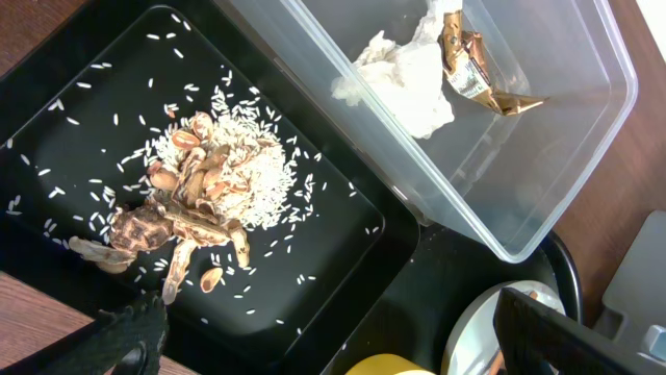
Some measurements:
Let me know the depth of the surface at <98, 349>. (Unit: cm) 6.8cm
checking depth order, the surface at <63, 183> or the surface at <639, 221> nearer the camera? the surface at <63, 183>
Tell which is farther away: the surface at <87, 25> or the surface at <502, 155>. the surface at <502, 155>
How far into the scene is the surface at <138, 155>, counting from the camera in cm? 22.8cm
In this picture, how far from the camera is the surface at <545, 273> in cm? 41.5cm
